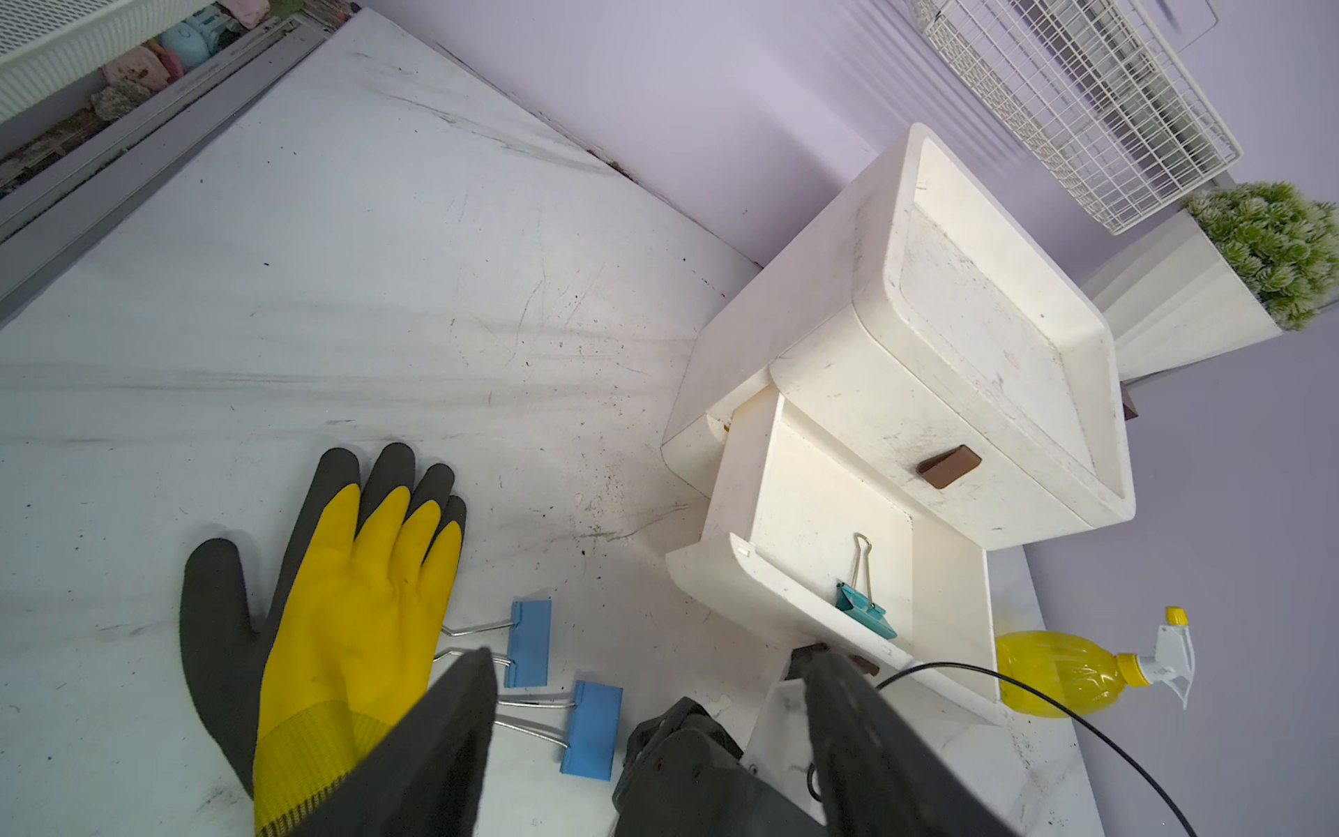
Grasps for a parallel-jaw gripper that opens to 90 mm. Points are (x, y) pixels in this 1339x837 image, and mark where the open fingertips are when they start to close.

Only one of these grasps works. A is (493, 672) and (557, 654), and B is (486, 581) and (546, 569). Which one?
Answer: A

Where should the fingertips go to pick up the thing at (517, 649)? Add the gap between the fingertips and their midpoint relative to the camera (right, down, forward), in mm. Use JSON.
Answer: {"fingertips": [[485, 648], [564, 644]], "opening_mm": 55, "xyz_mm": [-93, 154, 329]}

